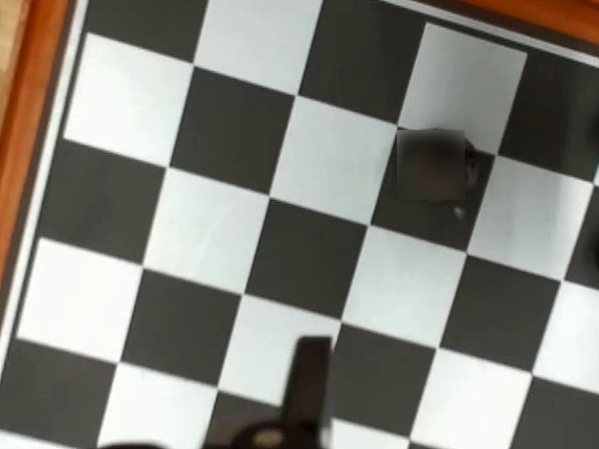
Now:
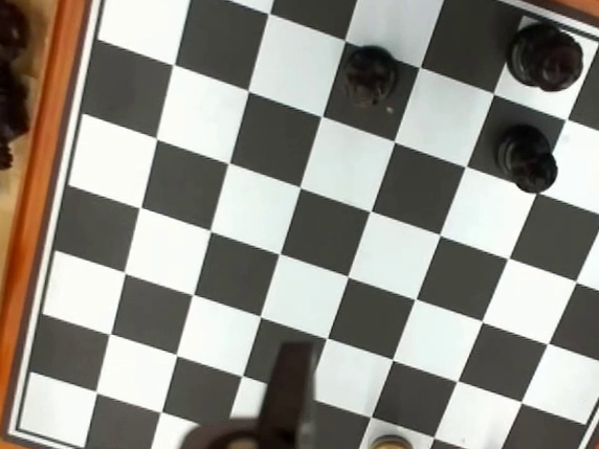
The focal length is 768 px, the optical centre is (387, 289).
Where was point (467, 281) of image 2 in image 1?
[571, 434]
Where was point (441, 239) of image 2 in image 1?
[533, 379]
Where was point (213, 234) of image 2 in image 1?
[220, 393]
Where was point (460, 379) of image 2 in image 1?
out of view
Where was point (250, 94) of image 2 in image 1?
[272, 200]
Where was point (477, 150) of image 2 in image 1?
[575, 258]
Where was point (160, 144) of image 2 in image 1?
[148, 274]
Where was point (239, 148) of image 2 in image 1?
[256, 272]
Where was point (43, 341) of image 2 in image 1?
out of view
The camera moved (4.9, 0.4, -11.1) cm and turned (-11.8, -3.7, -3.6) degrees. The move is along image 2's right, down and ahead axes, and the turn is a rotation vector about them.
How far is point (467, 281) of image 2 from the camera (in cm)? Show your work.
In image 1: (571, 434)
Lens distortion: small
Without the rotation = (571, 434) rotated by (11.8, 3.7, 3.6) degrees = (616, 288)
Disparity in x = 616 − 467 = 149 px
Pixels from centre = 616 − 387 = 229 px
Depth = (focal length × move right − pixels from centre × move ahead) / disparity = (768 × 4.9 − 229 × (-11.1)) / 149 = (3763.2 − (-2541.9)) / 149 = 6305.1 / 149 = 42.3 cm
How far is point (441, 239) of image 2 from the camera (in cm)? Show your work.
In image 1: (533, 379)
Lens distortion: small
Without the rotation = (533, 379) rotated by (11.8, 3.7, 3.6) degrees = (583, 231)
Disparity in x = 583 − 441 = 142 px
Pixels from centre = 583 − 387 = 196 px
Depth = (focal length × move right − pixels from centre × move ahead) / disparity = (768 × 4.9 − 196 × (-11.1)) / 142 = (3763.2 − (-2175.6)) / 142 = 5938.8 / 142 = 41.8 cm
